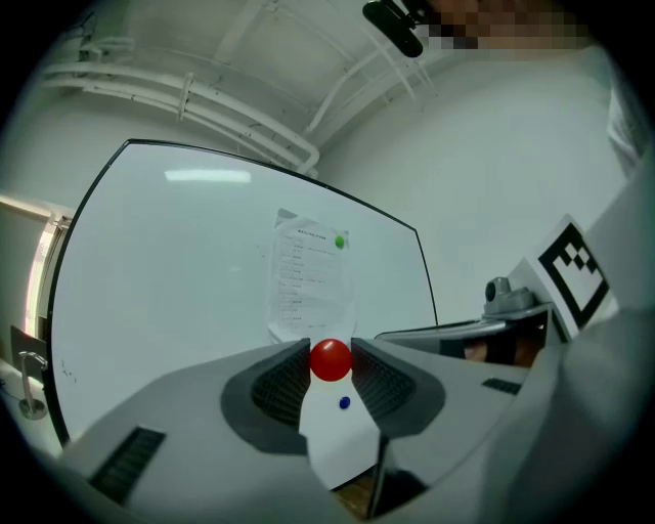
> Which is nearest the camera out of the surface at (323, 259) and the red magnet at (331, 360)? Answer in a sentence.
In this photo, of the surface at (323, 259) and the red magnet at (331, 360), the one closer to the camera is the red magnet at (331, 360).
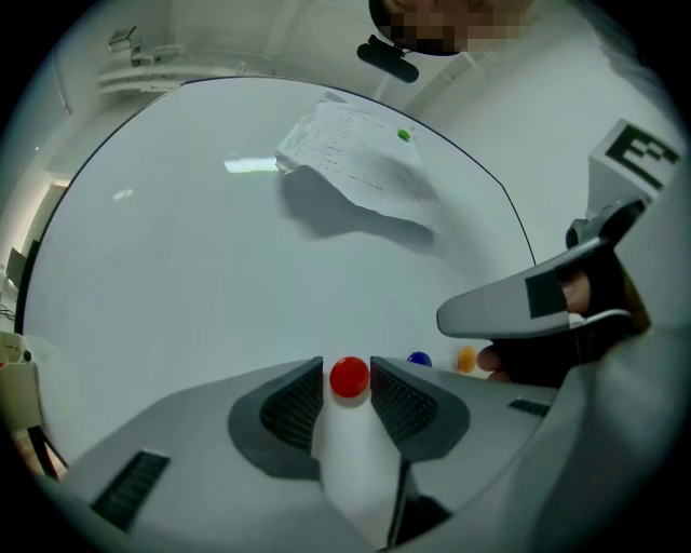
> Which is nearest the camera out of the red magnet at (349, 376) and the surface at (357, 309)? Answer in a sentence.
In this photo, of the red magnet at (349, 376) and the surface at (357, 309), the one closer to the camera is the red magnet at (349, 376).
